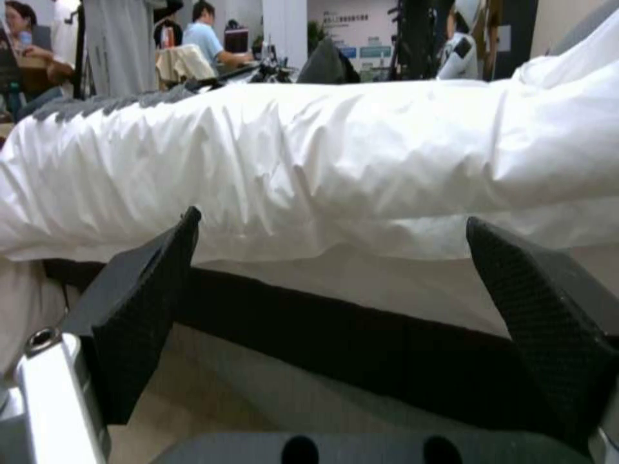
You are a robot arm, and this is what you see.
Which sits further from the lens, the white duvet at pixel <336, 167> or the surface at <474, 169>?
white duvet at pixel <336, 167>
Please identify which of the surface at <391, 200> and the surface at <218, 199> is nearest the camera.
surface at <391, 200>
checking depth order, the surface at <20, 238> or the surface at <331, 355> nearer the camera?
surface at <331, 355>
please estimate depth for the surface at <549, 231>
Use centimeters.
31.2
